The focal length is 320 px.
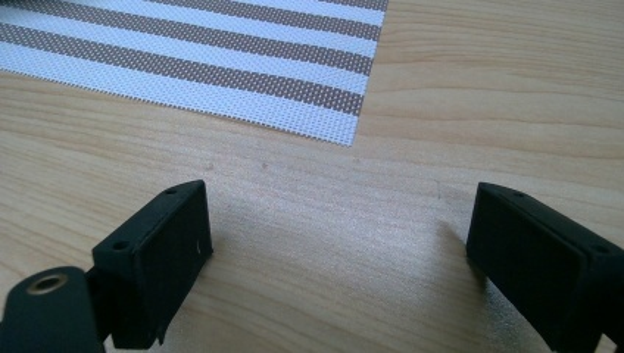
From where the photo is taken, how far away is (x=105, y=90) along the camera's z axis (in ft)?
0.433

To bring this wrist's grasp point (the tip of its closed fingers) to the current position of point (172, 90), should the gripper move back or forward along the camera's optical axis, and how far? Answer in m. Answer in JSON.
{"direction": "forward", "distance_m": 0.019}

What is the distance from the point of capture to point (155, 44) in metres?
0.145

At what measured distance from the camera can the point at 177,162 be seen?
116 mm

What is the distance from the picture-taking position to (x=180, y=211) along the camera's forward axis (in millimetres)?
71

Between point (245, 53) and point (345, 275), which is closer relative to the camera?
point (345, 275)

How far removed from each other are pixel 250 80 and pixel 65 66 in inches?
3.24

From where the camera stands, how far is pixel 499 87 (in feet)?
0.440

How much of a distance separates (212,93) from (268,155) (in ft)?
0.127

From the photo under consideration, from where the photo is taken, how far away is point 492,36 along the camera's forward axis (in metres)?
0.150

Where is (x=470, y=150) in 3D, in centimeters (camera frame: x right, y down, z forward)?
(5.9, -0.9, 11.9)

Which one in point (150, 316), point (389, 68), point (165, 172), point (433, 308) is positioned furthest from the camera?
point (389, 68)

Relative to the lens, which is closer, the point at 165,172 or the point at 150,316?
the point at 150,316

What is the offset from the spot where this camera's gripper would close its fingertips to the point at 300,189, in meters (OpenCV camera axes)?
(-0.012, -0.002, -0.002)

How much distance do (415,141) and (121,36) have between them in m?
0.141

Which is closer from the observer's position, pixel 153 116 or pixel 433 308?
pixel 433 308

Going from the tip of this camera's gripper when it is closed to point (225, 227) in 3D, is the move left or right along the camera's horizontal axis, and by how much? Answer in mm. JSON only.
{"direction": "left", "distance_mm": 37}

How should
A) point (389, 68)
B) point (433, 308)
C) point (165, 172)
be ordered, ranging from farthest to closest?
point (389, 68) → point (165, 172) → point (433, 308)

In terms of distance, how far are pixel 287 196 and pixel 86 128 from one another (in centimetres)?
8.4

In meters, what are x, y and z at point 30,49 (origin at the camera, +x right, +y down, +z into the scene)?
(-0.127, -0.058, 0.144)

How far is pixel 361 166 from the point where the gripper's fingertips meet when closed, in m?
0.014

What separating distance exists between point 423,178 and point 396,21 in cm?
8.7

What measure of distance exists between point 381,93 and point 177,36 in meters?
0.098

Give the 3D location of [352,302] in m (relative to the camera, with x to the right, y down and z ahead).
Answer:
(0.012, 0.037, 0.093)

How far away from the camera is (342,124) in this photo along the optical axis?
124 millimetres

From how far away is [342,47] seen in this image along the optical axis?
145mm

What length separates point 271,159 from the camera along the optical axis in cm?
11.6
